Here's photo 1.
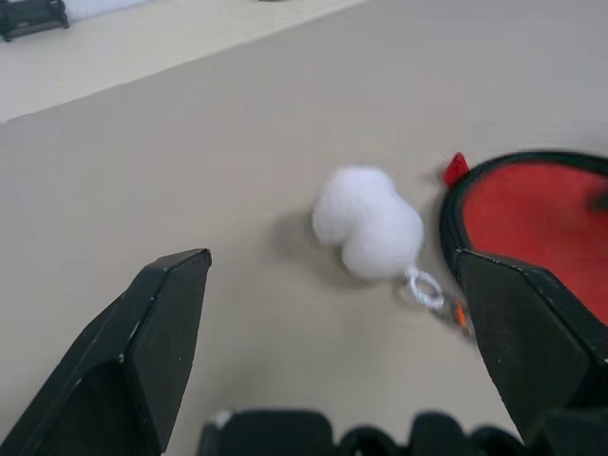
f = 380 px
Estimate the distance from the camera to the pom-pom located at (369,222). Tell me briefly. 198 mm.
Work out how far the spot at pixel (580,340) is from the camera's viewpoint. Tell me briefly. 61 mm, roughly.
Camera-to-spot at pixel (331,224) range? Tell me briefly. The depth is 210 mm.
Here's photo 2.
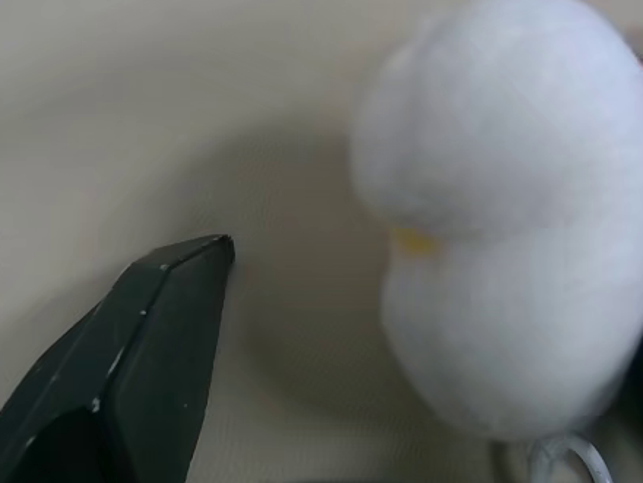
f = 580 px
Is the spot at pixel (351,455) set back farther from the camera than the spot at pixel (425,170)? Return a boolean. true
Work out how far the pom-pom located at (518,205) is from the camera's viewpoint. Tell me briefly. Around 65 mm.
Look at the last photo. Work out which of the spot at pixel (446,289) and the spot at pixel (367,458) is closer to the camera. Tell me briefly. The closer one is the spot at pixel (446,289).
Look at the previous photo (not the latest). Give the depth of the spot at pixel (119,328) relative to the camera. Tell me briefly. Approximately 63 mm.
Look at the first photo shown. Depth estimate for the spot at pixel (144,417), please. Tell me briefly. It's about 63 mm away.
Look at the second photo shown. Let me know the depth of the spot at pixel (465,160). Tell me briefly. The depth is 65 mm.
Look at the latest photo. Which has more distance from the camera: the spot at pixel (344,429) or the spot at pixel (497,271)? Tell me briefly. Looks like the spot at pixel (344,429).
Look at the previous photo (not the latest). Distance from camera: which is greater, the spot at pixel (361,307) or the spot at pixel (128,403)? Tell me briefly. That's the spot at pixel (361,307).
